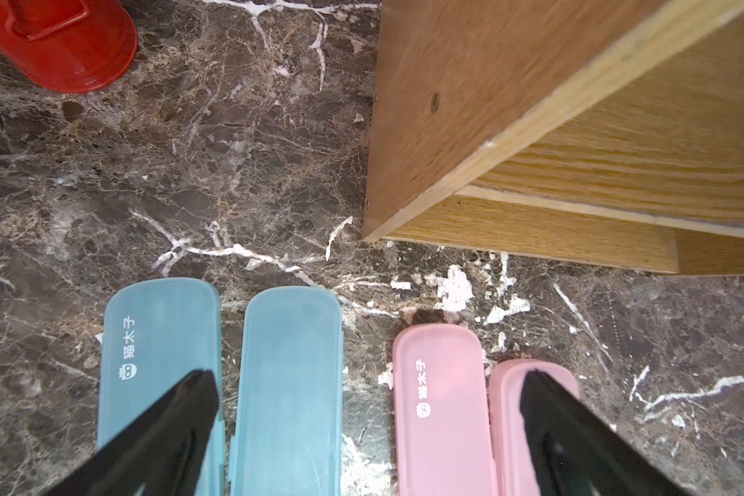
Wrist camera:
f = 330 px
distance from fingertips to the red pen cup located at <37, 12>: 284 mm
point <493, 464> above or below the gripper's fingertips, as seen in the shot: below
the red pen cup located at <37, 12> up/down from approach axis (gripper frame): up: 96 mm
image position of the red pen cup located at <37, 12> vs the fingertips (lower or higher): higher
